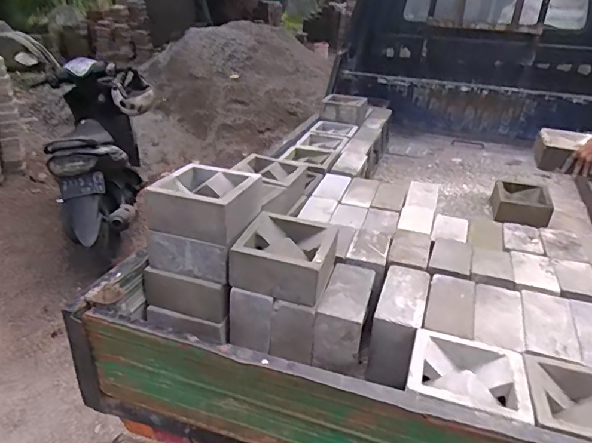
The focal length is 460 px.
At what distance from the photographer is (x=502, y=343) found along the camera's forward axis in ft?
2.953

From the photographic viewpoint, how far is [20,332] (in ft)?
6.446

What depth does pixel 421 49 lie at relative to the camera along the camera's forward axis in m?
2.331

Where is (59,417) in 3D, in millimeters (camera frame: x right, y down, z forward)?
(-859, 712, 1657)

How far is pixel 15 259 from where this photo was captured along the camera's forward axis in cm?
235.3

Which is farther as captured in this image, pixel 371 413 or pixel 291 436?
pixel 291 436

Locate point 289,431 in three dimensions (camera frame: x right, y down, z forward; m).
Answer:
(-0.012, 0.387, 0.837)

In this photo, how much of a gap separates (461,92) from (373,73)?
18.29 inches

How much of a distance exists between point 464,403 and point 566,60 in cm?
199.8

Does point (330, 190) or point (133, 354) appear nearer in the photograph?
point (133, 354)

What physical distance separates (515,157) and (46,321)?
2353 mm

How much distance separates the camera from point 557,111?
7.405ft

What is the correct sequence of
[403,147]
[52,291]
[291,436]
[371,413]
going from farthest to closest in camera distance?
[403,147]
[52,291]
[291,436]
[371,413]

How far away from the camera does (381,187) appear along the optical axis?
156.8 cm

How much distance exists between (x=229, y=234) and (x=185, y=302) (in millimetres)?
219

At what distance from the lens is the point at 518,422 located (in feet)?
2.343

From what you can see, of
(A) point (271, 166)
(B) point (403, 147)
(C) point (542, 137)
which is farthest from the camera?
(B) point (403, 147)

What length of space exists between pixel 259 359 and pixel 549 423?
18.79 inches

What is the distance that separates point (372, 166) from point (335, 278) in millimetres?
989

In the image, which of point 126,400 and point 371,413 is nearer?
point 371,413

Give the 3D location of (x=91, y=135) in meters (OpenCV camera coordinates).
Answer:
(-1.005, -0.424, 2.237)

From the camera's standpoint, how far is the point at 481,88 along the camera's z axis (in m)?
2.302

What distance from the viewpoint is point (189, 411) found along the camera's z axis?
35.73 inches
